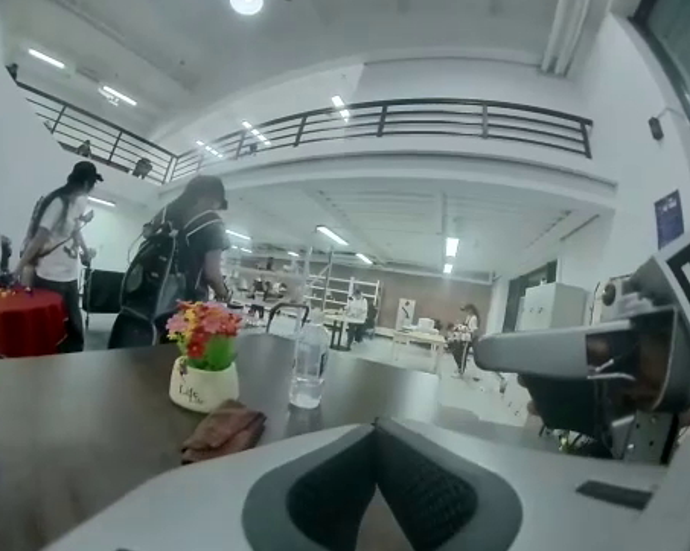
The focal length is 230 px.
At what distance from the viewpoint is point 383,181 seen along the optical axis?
2507 millimetres

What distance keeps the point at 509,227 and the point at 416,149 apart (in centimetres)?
220.4

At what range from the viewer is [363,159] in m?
2.52

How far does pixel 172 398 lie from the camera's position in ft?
1.06

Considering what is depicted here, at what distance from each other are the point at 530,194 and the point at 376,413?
249.4cm

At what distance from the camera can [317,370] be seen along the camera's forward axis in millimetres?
427

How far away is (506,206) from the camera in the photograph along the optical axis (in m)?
2.69

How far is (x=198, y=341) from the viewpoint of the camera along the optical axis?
1.051 ft

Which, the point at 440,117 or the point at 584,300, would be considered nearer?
the point at 584,300

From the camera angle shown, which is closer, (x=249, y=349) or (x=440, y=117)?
(x=249, y=349)

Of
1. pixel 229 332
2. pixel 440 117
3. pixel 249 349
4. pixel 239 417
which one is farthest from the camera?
pixel 440 117

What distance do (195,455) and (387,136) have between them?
318.6 cm

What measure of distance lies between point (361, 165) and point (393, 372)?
2.38 m

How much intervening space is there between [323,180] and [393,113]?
1252mm

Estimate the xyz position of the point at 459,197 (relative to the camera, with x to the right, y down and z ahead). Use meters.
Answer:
(1.505, -1.099, 2.854)

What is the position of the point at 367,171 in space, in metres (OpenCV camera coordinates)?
(0.233, -1.158, 2.478)

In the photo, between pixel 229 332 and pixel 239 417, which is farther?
pixel 229 332

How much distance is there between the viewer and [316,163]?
2.78 metres

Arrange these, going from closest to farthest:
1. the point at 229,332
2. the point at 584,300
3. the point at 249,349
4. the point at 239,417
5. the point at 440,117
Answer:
the point at 239,417 < the point at 229,332 < the point at 249,349 < the point at 584,300 < the point at 440,117

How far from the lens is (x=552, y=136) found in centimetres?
185.4

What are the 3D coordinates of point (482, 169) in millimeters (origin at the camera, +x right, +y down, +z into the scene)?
(1302, -1083, 1969)

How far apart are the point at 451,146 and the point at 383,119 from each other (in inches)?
43.05

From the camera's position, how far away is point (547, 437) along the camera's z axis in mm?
1224
